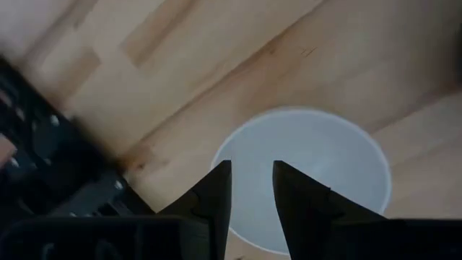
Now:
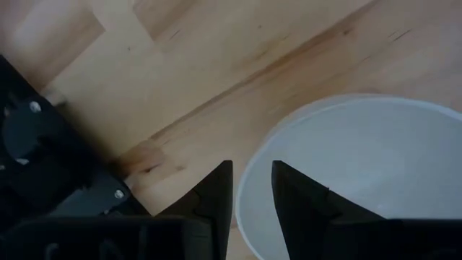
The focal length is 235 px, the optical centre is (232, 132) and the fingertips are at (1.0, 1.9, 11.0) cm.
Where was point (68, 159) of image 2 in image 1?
[80, 160]
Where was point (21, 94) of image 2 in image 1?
[44, 112]
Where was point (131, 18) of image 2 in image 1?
[120, 52]
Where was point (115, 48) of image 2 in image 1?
[110, 74]
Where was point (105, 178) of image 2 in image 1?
[108, 174]
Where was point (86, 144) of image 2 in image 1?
[92, 147]
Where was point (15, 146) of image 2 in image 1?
[40, 151]
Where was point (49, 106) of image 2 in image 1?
[64, 119]
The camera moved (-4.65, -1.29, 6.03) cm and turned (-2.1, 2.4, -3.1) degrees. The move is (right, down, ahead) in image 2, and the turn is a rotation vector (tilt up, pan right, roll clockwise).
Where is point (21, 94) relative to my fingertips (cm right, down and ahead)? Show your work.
In image 1: (44, 112)
Lens distortion: small
Without the rotation = (44, 112) rotated by (2.1, -2.4, 3.1) degrees = (28, 92)
Shift in x = 28 − 21 = 7 px, too small to triangulate
Estimated depth ≈ 20.0 cm
Right of the camera ≈ -18.3 cm
Down from the camera ≈ -3.2 cm
From the fingertips = (right, down, depth) − fingertips = (-18.3, -3.2, 20.0) − (1.0, 1.9, 11.0) = (-19.3, -5.1, 9.0) cm
Between the fingers? no
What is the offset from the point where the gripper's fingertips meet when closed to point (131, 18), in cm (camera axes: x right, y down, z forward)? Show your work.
In image 1: (120, 52)
Lens distortion: small
Without the rotation = (120, 52) rotated by (2.1, -2.4, 3.1) degrees = (111, 34)
Shift in x = 111 − 131 = -20 px
Pixels from centre = 111 − 232 = -121 px
Depth = (focal length × move right − pixels from centre × move ahead) ÷ shift = (235 × (-4.65) − (-121) × 6.03) ÷ (-20) = (-1092.75 − (-729.63)) ÷ (-20) = -363.12 ÷ (-20) = 18.2 cm
Right of the camera = (x − centre x) × depth ÷ focal length = (131 − 232) × 18.2 ÷ 235 = -7.8 cm
Down from the camera = (y − centre y) × depth ÷ focal length = (18 − 132) × 18.2 ÷ 235 = -8.8 cm
From the fingertips = (right, down, depth) − fingertips = (-7.8, -8.8, 18.2) − (1.0, 1.9, 11.0) = (-8.8, -10.7, 7.2) cm
Between the fingers? no
